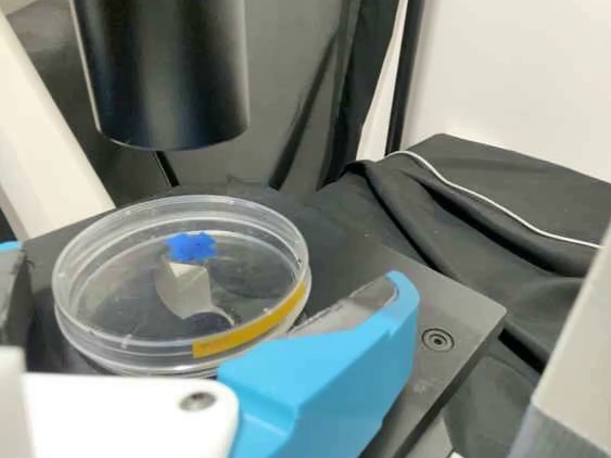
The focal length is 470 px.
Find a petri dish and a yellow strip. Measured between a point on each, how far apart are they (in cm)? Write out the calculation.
Petri dish: at (114, 315), depth ~ 17.5 cm
Yellow strip: at (230, 340), depth ~ 16.0 cm
Gap across the image ~ 4.6 cm
Depth gap = 17.5 - 16.0 = 1.5 cm
Straight-line distance = sqrt(gap across the image**2 + depth gap**2) = sqrt(4.6**2 + 1.5**2) = 4.8 cm
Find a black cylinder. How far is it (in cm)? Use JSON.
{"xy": [163, 30], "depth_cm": 12.0}
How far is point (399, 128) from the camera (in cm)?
99.6
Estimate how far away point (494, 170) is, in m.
0.75
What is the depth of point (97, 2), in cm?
11.7
